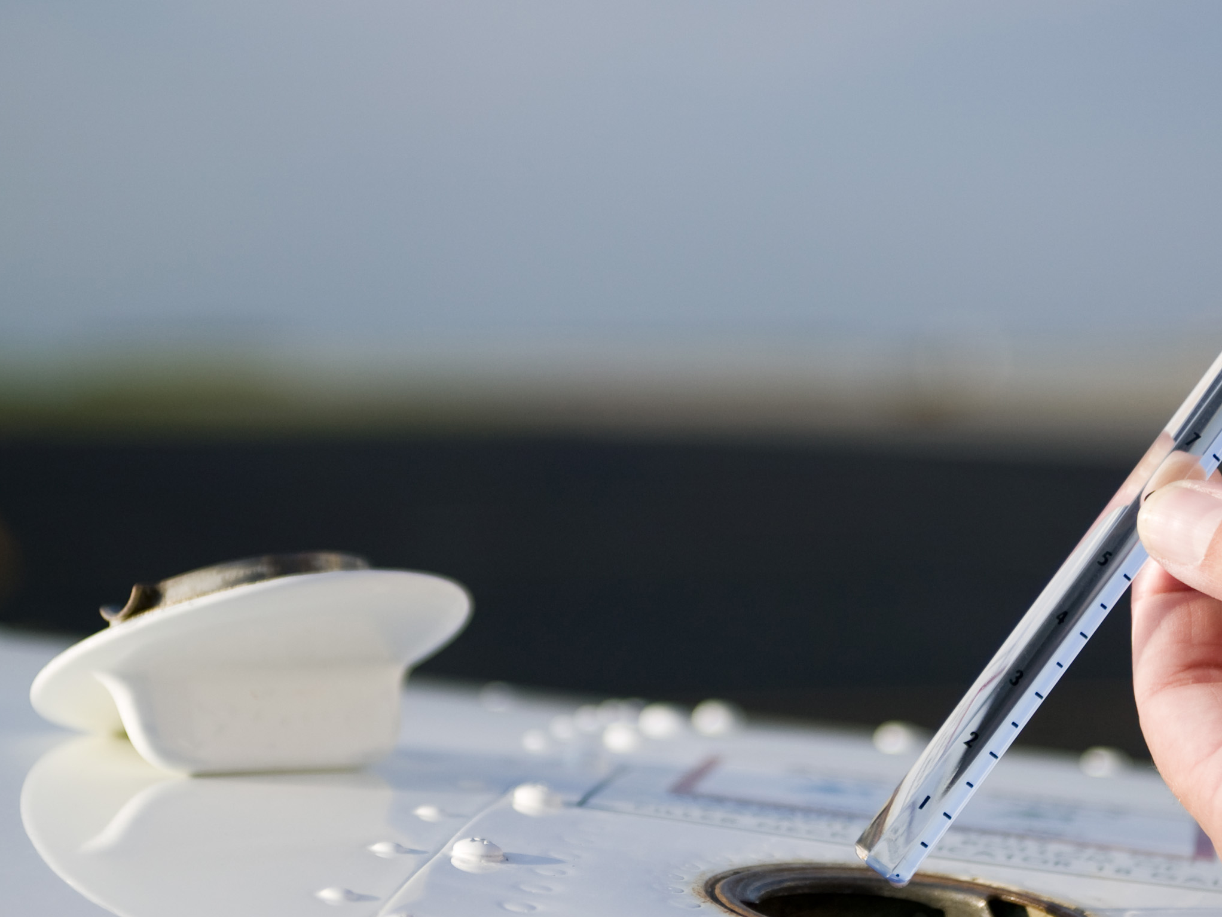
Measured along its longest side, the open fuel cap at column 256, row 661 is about 8.9 centimetres.
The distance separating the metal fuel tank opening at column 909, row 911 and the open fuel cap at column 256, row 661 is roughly 13.8 centimetres.
